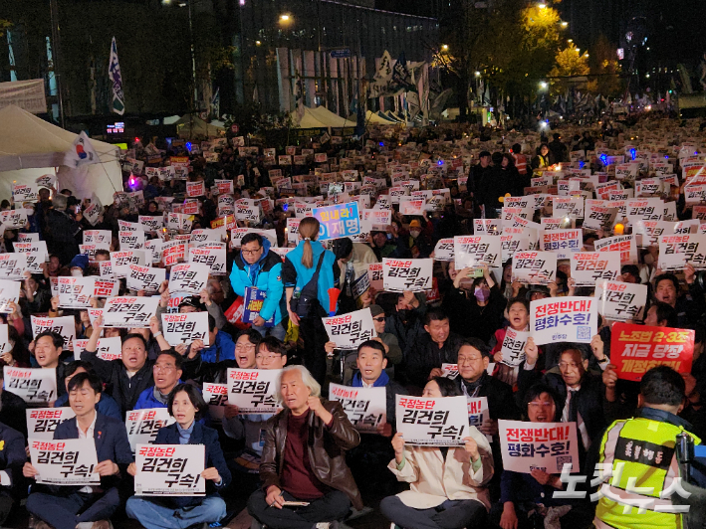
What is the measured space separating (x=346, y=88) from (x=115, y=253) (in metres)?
45.6

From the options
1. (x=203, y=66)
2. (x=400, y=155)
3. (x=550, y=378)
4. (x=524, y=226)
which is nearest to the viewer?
(x=550, y=378)

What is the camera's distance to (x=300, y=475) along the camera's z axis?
5.84 metres

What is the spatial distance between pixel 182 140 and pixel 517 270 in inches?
1144

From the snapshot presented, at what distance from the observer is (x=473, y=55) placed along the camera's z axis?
51.7 meters

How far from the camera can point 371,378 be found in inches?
261

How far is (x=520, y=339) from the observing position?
23.8ft

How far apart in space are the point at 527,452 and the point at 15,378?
4.50m

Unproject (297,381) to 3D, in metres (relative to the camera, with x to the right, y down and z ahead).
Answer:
(-0.36, 0.75, 5.63)

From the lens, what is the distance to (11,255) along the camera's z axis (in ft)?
37.0

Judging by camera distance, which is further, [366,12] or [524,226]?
[366,12]

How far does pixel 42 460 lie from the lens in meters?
6.08

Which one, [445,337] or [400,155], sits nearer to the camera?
[445,337]

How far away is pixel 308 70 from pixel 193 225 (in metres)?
38.4

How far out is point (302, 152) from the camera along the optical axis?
29.5 m

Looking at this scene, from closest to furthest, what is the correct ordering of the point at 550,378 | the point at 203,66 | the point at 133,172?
the point at 550,378
the point at 133,172
the point at 203,66

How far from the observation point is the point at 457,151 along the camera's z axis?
28.9m

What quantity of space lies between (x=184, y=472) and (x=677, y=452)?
3.12 m

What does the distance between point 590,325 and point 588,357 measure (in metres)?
0.25

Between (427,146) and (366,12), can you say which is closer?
(427,146)

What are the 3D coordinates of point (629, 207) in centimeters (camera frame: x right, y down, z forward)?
(372, -77, 1179)

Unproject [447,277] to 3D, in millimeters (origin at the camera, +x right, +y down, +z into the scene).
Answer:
(1155, 164, 10718)

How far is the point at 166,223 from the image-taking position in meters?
15.9
